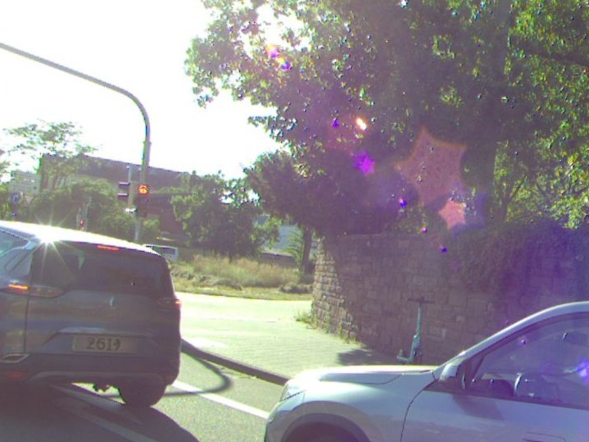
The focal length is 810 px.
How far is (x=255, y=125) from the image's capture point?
2041cm

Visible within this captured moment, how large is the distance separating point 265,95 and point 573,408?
17.0m

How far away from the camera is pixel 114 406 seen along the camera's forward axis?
8810mm

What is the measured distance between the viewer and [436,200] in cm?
1673

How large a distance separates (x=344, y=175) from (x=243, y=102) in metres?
4.22

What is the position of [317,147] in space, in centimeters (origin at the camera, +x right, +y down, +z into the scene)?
(63, -171, 2038)

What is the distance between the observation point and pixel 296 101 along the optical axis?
20158 mm

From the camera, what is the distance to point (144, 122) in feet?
71.8

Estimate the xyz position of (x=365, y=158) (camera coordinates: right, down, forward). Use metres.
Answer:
(1.53, -1.26, 17.32)

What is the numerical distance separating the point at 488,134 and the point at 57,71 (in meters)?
10.1

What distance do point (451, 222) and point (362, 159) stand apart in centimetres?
437

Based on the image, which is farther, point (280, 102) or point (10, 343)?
point (280, 102)

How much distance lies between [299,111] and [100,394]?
10.6 meters

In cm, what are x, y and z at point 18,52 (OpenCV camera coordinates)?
(-570, -340, 1974)

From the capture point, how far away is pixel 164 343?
8138mm

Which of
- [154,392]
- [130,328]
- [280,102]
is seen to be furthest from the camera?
[280,102]

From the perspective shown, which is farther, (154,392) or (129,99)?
(129,99)

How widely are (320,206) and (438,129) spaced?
4850 mm

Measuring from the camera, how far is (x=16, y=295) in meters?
7.63

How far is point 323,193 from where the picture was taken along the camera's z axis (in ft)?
69.7

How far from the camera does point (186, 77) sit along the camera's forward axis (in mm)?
16310

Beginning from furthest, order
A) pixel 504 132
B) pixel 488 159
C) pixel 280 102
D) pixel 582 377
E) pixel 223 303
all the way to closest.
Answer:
pixel 223 303
pixel 280 102
pixel 504 132
pixel 488 159
pixel 582 377

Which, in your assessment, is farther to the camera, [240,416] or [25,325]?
[240,416]
